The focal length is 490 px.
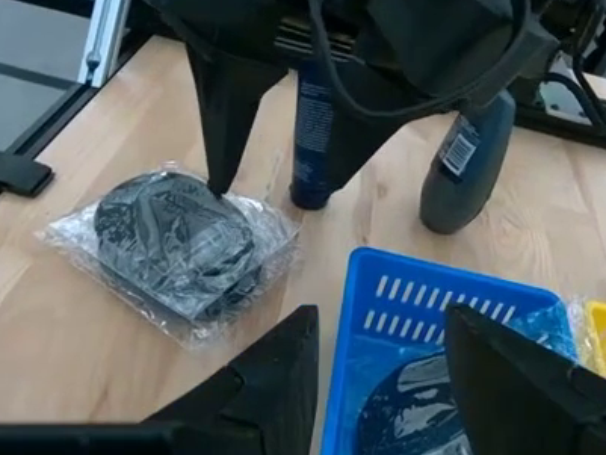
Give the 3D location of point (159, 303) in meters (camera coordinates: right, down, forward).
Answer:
(-0.078, 0.041, 0.271)

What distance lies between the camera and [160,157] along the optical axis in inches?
14.16

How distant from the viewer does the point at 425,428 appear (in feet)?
0.652

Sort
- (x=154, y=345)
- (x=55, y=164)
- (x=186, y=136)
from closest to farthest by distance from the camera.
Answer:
(x=154, y=345) → (x=55, y=164) → (x=186, y=136)

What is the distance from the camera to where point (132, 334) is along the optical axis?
257 mm

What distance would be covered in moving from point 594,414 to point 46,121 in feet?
1.287

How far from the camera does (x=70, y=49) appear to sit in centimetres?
203.3

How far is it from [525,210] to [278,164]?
0.663 feet

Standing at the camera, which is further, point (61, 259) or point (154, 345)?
point (61, 259)

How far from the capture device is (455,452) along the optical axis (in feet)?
0.613

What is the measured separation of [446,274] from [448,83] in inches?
4.27

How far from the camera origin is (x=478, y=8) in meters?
0.150

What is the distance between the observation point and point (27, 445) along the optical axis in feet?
0.116

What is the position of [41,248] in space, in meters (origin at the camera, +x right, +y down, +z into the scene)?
(-0.148, 0.012, 0.285)

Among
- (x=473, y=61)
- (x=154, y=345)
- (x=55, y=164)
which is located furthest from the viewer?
(x=55, y=164)

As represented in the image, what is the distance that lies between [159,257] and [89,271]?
0.123 ft

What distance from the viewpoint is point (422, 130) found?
0.445 metres

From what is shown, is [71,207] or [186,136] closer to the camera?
[71,207]

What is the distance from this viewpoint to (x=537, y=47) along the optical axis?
0.171m

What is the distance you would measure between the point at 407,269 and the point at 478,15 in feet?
0.425

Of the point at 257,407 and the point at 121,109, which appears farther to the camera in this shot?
the point at 121,109

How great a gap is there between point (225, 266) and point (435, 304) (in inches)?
4.79

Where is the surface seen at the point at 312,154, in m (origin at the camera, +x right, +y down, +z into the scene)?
(0.006, -0.047, 0.316)
